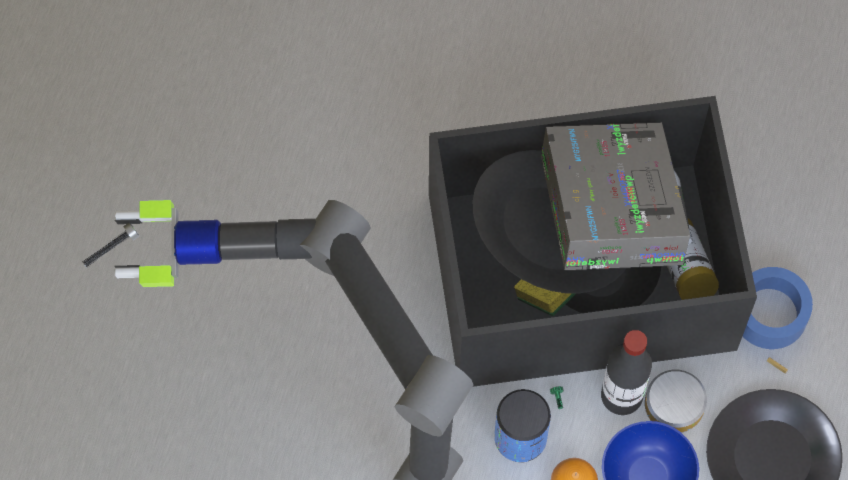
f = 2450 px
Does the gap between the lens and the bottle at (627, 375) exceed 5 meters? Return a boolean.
False

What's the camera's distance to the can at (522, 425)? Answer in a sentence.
It's roughly 3.33 meters from the lens.

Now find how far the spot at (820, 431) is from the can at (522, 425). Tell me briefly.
About 0.43 meters, straight-line.

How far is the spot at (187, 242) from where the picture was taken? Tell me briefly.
Roughly 3.11 meters from the viewpoint.

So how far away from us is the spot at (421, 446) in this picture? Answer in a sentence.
The camera is 3.06 meters from the spot at (421, 446).

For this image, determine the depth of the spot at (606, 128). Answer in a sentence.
It's about 3.37 meters away.

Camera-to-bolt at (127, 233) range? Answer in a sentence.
The depth is 3.14 meters.

